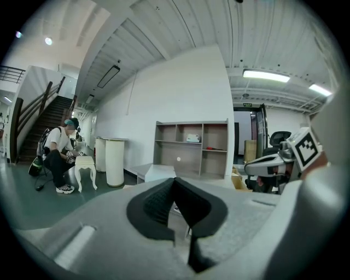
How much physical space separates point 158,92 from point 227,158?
142.5cm

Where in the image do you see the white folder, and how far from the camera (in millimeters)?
(159,172), 694 millimeters

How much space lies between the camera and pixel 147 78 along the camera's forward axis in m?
1.503

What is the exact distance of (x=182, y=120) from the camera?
1092mm

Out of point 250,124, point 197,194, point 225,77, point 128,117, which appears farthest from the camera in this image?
point 250,124

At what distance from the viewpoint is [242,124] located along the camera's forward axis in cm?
359.0

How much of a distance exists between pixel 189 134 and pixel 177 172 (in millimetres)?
444

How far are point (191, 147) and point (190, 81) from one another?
97.7cm

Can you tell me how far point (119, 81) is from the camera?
2.059 m

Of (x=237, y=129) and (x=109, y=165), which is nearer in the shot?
(x=109, y=165)

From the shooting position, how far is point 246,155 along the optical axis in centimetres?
308.8

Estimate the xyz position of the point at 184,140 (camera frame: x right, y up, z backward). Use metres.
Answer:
(0.112, -0.009, -1.059)

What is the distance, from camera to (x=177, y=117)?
3.683 ft

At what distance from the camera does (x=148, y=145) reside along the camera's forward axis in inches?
51.55

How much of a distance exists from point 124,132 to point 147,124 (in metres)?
0.745

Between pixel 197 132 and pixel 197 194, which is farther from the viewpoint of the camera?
pixel 197 132

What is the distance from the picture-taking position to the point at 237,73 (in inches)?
54.45

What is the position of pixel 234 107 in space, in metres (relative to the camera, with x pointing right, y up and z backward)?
(2.413, 1.260, -2.818)
